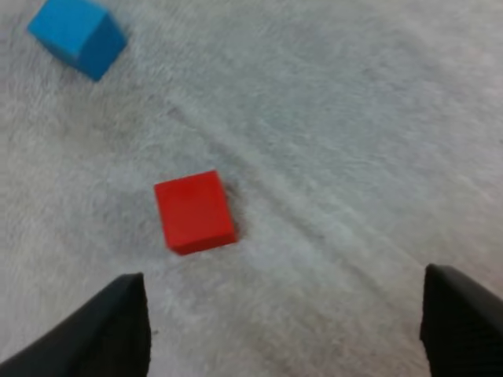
In the camera image, the red cube at (194, 213) is absent from which side of the blue cube at (77, 35): right or left? -> left
If a wiper moved leftward across the whole photo, which would it pass later, the blue cube at (77, 35) or the red cube at (194, 213)? -> the blue cube
